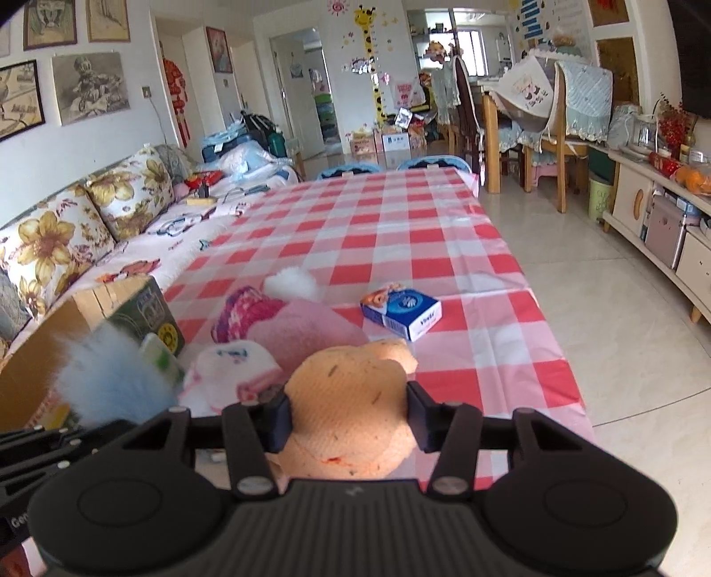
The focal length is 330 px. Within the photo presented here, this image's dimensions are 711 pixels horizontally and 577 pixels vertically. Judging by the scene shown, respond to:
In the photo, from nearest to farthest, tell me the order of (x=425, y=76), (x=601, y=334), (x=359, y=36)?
1. (x=601, y=334)
2. (x=359, y=36)
3. (x=425, y=76)

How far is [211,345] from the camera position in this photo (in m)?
0.348

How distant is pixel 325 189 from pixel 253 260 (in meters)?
0.375

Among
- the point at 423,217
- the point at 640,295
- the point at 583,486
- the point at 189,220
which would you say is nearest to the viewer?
the point at 583,486

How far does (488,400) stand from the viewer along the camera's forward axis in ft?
0.752

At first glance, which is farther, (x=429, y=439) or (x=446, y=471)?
(x=429, y=439)

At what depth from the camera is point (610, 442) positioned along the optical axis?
52.3cm

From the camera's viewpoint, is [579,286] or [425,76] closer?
[579,286]

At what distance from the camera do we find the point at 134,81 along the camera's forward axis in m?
1.240

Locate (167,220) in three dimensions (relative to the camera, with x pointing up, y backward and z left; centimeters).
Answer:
(38.1, -119.8, 78.6)

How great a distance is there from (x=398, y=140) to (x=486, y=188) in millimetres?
1808

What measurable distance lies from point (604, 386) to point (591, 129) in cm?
128.9

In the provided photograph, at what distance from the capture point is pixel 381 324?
31.8 cm

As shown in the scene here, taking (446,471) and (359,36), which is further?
(359,36)

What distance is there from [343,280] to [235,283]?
0.550ft

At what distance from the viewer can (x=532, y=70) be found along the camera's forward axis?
43.04 inches

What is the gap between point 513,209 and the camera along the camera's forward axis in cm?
156.8

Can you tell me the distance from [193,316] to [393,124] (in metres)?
3.594

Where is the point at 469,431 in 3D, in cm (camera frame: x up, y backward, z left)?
(-3.0, -7.6, -2.9)

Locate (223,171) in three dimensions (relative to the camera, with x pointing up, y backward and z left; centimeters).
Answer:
(75.6, -158.6, 71.0)

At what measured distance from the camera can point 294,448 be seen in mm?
113

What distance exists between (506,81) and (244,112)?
2.245 metres

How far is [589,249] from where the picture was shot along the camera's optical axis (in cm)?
114.6
